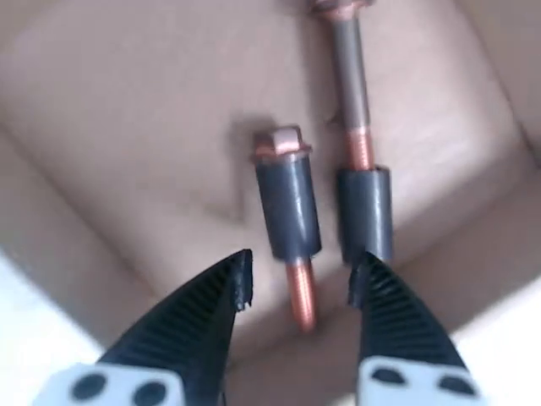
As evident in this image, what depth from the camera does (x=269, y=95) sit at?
13.8cm

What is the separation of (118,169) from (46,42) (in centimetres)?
4.6

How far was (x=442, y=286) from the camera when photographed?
0.147m

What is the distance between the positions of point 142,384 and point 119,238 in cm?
8.1

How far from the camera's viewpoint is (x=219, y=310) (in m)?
0.103

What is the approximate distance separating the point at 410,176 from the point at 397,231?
0.023m

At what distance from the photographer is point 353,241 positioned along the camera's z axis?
0.146 meters

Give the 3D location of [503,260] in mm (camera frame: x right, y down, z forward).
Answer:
(85, 21, 143)

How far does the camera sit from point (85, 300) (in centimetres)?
12.2

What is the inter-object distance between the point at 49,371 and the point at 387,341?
0.136 metres

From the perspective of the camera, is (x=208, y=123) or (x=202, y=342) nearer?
(x=202, y=342)

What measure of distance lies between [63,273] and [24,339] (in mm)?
49

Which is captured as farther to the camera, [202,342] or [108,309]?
[108,309]

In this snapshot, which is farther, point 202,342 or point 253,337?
point 253,337

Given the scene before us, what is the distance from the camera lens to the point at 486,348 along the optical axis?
18.5 cm

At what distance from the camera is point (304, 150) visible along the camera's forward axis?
13.0 cm

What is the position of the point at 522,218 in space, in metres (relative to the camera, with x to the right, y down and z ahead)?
(0.098, 0.006, 0.152)

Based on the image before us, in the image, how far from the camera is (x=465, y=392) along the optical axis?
0.241ft

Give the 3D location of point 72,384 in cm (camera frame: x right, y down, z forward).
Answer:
(-3.9, 3.5, 7.3)

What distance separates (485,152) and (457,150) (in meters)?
0.012

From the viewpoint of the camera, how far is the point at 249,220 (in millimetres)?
150
